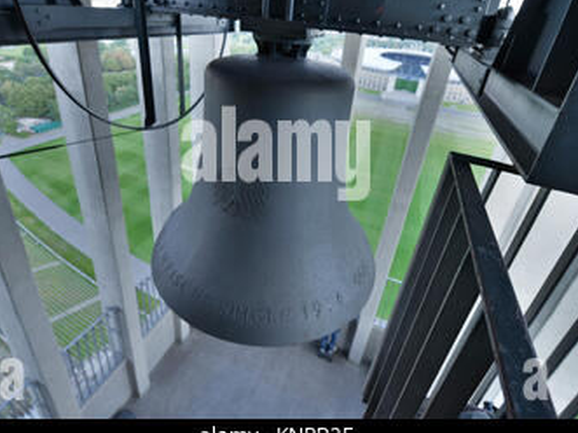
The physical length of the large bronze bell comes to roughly 2.30 meters.
